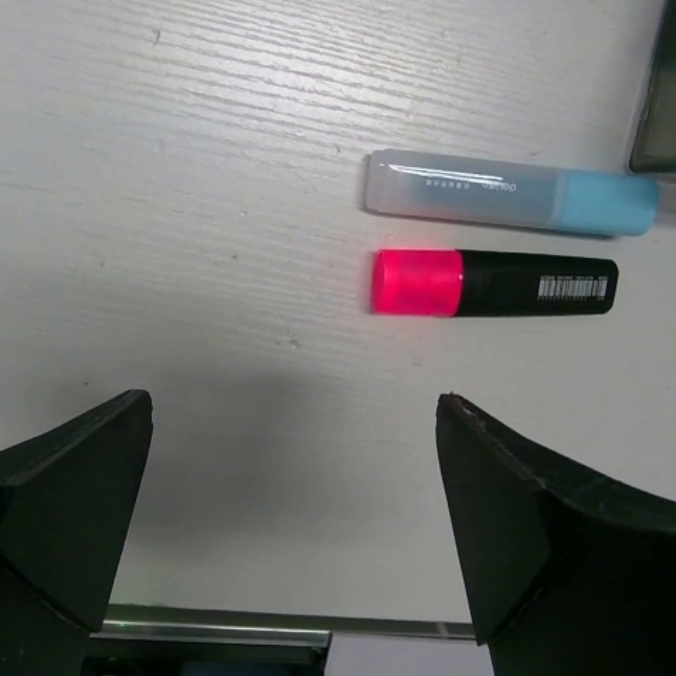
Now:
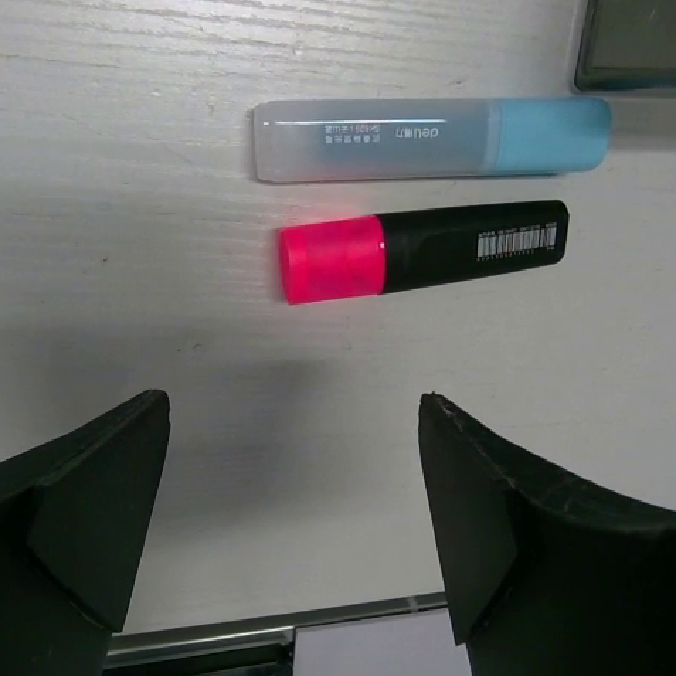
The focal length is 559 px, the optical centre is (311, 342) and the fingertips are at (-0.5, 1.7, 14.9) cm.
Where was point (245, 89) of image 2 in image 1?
[366, 139]
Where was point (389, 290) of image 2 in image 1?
[460, 314]
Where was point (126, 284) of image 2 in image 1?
[246, 279]
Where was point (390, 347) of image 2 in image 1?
[453, 369]
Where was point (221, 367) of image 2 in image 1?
[308, 364]
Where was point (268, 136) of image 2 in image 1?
[381, 175]
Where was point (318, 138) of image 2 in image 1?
[420, 180]
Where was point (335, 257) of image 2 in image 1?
[421, 278]
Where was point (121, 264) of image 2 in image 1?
[245, 262]
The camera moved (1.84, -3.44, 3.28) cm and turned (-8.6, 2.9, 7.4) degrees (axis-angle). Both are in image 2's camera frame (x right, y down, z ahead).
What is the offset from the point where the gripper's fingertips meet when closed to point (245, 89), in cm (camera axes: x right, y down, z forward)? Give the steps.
In image 1: (366, 139)
Lens distortion: small
Without the rotation = (366, 139) rotated by (8.6, -2.9, -7.4) degrees = (306, 35)
Disparity in x = 306 − 245 = 61 px
Pixels from centre = 306 − 311 = -5 px
Depth = (focal length × move right − pixels from centre × move ahead) ÷ disparity = (559 × 1.84 − (-5) × 3.28) ÷ 61 = (1028.56 − (-16.4)) ÷ 61 = 1044.96 ÷ 61 = 17.1 cm
Right of the camera = (x − centre x) × depth ÷ focal length = (245 − 311) × 17.1 ÷ 559 = -2.0 cm
Down from the camera = (y − centre y) × depth ÷ focal length = (89 − 342) × 17.1 ÷ 559 = -7.7 cm
From the fingertips = (right, down, depth) − fingertips = (-2.0, -7.7, 17.1) − (-0.5, 1.7, 14.9) = (-1.5, -9.4, 2.2) cm
Would the fingertips close on that exact spot? no
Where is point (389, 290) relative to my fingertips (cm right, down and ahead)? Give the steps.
In image 1: (460, 314)
Lens distortion: small
Without the rotation = (460, 314) rotated by (8.6, -2.9, -7.4) degrees = (423, 212)
Disparity in y = 212 − 290 = -78 px
Pixels from centre = 212 − 342 = -130 px
Depth = (focal length × move down − pixels from centre × move ahead) ÷ disparity = (559 × (-3.44) − (-130) × 3.28) ÷ (-78) = (-1922.96 − (-426.4)) ÷ (-78) = -1496.56 ÷ (-78) = 19.2 cm
Right of the camera = (x − centre x) × depth ÷ focal length = (389 − 311) × 19.2 ÷ 559 = 2.7 cm
Down from the camera = (y − centre y) × depth ÷ focal length = (290 − 342) × 19.2 ÷ 559 = -1.8 cm
From the fingertips = (right, down, depth) − fingertips = (2.7, -1.8, 19.2) − (-0.5, 1.7, 14.9) = (3.2, -3.5, 4.3) cm
Would the fingertips close on that exact spot? no
